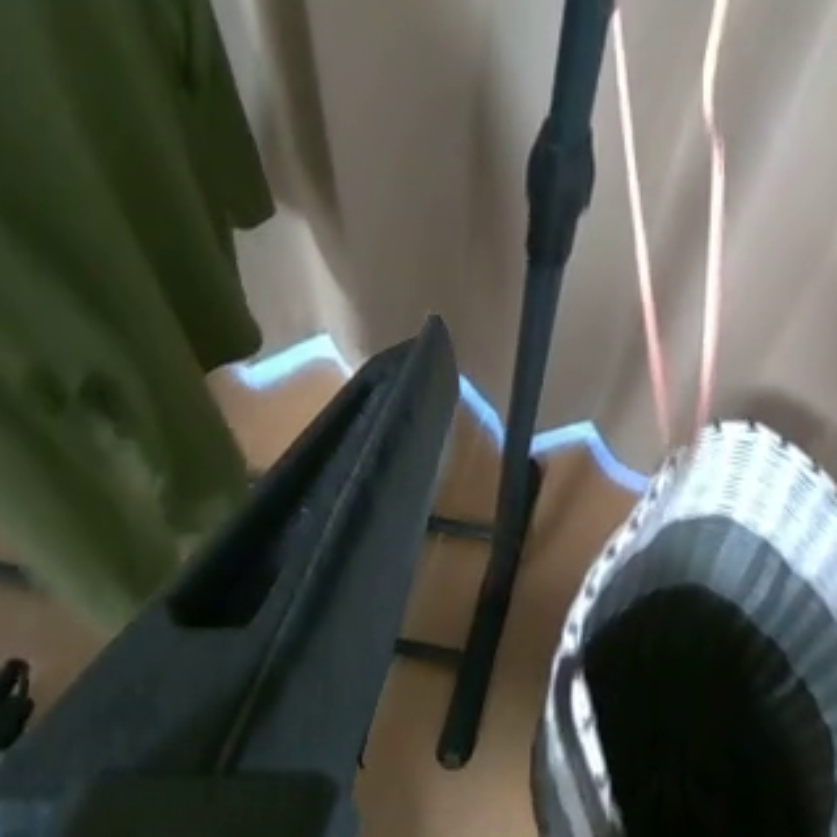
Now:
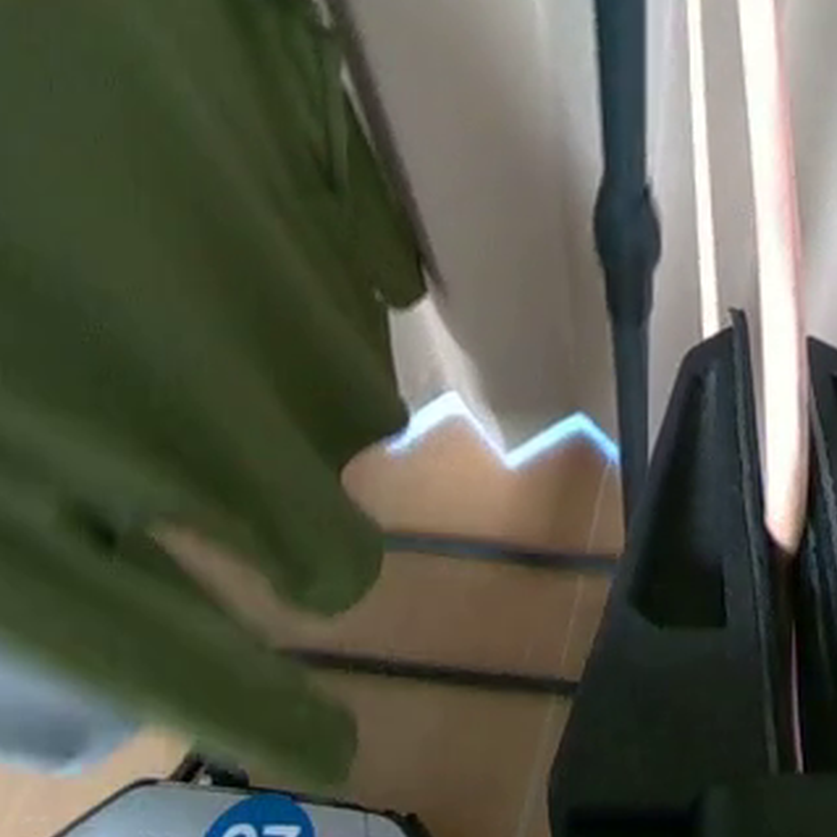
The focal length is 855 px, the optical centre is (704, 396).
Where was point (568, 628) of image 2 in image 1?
[416, 589]
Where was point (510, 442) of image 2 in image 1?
hidden
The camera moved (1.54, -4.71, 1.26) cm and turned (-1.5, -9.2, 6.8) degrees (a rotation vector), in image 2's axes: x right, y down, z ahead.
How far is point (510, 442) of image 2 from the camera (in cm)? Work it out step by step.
Same point in image 1: hidden, so can't triangulate
Depth ~ 113.7 cm
